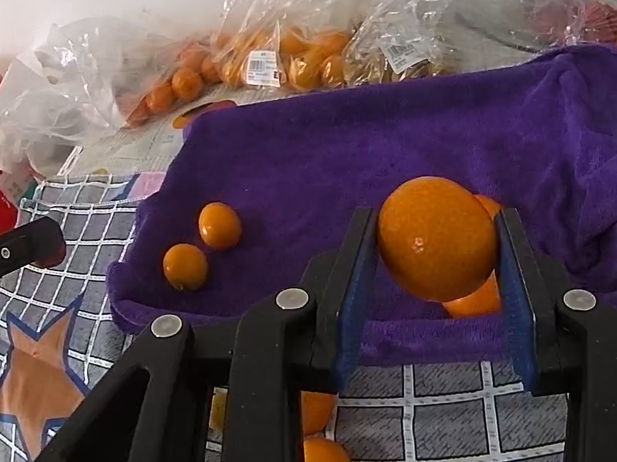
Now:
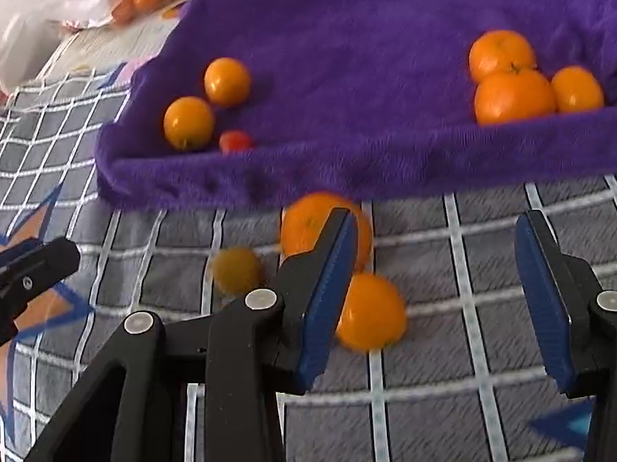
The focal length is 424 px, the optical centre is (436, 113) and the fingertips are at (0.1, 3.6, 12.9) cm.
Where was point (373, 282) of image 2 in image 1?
[325, 447]
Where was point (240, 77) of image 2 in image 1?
[231, 223]
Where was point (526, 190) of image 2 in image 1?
[480, 367]
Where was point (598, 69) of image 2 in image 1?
[576, 230]
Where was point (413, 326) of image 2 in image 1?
out of view
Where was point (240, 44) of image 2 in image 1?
[240, 172]
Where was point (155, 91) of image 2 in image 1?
[156, 229]
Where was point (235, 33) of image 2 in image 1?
[235, 160]
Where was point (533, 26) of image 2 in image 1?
[523, 163]
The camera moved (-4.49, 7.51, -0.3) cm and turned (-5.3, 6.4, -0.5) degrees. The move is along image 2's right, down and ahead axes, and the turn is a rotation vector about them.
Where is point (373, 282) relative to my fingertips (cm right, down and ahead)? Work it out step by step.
In image 1: (325, 447)
Lens distortion: too large to triangulate
Depth by eye ≈ 15.4 cm
Right of the camera ≈ -2.4 cm
Down from the camera ≈ 6.6 cm
From the fingertips = (right, down, depth) - fingertips = (-2.4, 6.6, 15.4) - (0.1, 3.6, 12.9) = (-2.5, 3.0, 2.5) cm
Would the fingertips close on that exact spot? no
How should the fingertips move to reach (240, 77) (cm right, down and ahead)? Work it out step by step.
In image 1: (231, 223)
Lens distortion: too large to triangulate
Depth by eye ≈ 25.0 cm
Right of the camera ≈ -12.5 cm
Down from the camera ≈ -2.3 cm
From the fingertips = (right, down, depth) - fingertips = (-12.5, -2.3, 25.0) - (0.1, 3.6, 12.9) = (-12.6, -5.9, 12.1) cm
Would the fingertips close on that exact spot? no
